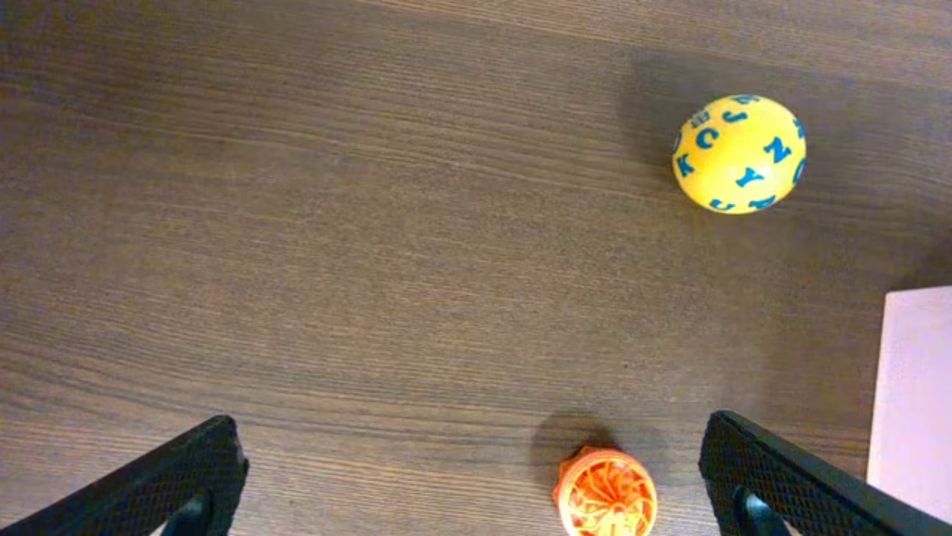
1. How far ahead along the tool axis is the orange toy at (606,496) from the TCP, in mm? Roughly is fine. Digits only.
100
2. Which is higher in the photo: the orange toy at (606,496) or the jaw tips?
the jaw tips
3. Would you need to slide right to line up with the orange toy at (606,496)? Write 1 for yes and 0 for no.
1
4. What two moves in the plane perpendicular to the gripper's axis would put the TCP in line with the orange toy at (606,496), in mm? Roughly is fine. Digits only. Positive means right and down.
[67, 142]
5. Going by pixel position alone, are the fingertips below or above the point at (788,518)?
above
